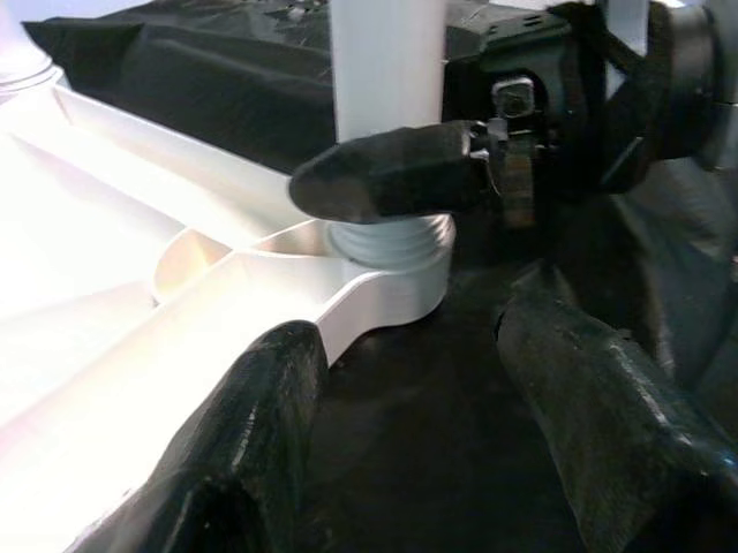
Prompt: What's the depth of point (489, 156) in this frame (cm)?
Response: 13.7 cm

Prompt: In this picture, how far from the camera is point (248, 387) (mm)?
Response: 69 mm

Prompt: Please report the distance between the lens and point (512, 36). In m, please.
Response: 0.144 m

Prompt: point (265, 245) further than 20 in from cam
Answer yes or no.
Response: no

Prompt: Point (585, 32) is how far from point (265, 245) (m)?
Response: 0.136 m

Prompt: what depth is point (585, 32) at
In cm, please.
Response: 13.8 cm

